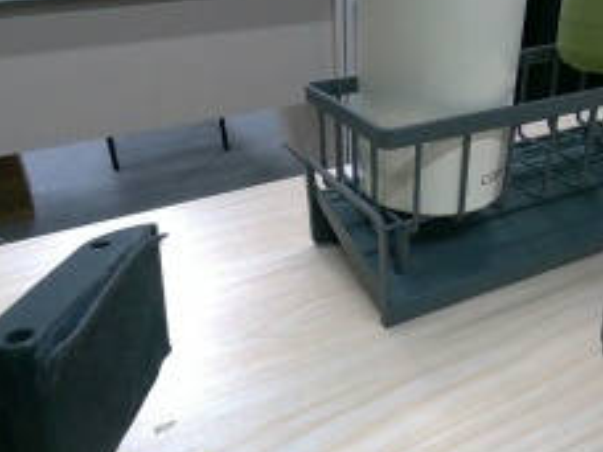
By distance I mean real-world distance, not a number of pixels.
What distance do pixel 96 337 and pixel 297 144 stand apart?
2097 mm

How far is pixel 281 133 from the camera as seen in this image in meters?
2.32

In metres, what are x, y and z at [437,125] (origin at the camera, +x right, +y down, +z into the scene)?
(0.060, -0.044, 0.249)

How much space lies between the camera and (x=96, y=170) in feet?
7.08

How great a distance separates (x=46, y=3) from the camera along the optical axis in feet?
4.34

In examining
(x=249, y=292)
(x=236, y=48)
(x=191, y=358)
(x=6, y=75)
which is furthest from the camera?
(x=236, y=48)

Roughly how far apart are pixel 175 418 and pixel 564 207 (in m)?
0.25

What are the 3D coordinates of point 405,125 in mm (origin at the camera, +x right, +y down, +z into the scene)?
(46, -44, 247)

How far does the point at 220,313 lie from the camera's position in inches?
12.28

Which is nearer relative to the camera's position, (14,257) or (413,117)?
(413,117)

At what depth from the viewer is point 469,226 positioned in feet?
1.08

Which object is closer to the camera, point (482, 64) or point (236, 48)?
point (482, 64)

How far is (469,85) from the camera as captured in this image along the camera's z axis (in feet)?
0.84

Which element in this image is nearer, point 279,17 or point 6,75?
point 6,75

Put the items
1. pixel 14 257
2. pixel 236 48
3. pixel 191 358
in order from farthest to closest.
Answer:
pixel 236 48 > pixel 14 257 > pixel 191 358

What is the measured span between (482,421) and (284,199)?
0.787 ft

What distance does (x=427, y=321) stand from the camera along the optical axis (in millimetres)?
292

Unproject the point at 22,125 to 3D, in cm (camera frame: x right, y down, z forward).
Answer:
(-66.6, -24.2, 141.6)

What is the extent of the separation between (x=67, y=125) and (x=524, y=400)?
1428mm

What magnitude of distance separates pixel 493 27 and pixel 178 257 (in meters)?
0.23

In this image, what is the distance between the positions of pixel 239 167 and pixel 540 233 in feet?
6.01

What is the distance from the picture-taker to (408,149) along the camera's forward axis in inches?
10.76

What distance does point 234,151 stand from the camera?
2.25 m
